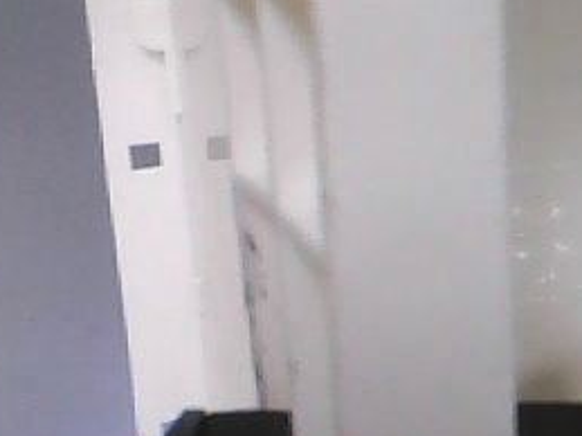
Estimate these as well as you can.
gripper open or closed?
looks open, if the two black bits at the bottom edge are its fingers

What is the depth value of the point at <401, 50> in centimeters? A rough figure will do. Just the number.
7

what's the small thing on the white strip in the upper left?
a dark grey rectangular mark

Relative to the camera, is the spot at pixel <144, 401> farther off than the spot at pixel <387, 84>? (Y/N)
Y

What's farther from the viewpoint: the spot at pixel <529, 156> or the spot at pixel <439, 403>?
spot at pixel <529, 156>

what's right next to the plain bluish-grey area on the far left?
A white upright strip or panel is directly to the right of the bluish-grey area.

